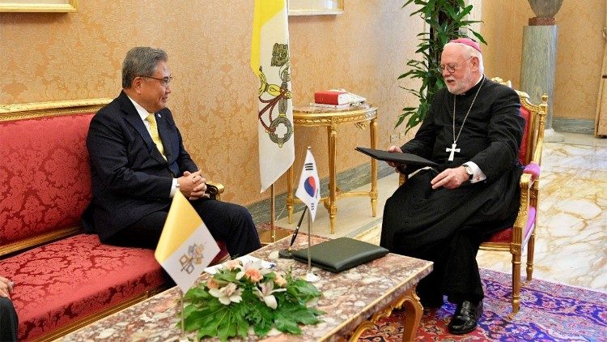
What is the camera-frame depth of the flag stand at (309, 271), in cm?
267.0
